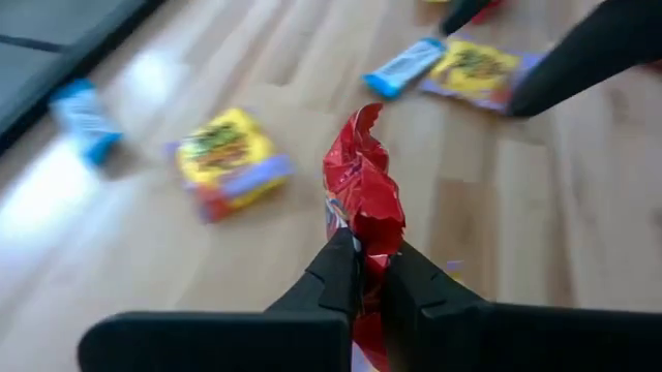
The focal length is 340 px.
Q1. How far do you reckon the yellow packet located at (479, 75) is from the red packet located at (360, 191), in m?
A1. 0.236

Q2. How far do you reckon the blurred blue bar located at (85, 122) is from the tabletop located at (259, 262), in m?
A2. 0.180

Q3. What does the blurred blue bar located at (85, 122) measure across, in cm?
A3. 3.2

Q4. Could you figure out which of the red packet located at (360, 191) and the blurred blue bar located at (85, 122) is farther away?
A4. blurred blue bar

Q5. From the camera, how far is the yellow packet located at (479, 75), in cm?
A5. 27.7

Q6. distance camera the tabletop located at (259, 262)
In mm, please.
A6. 207

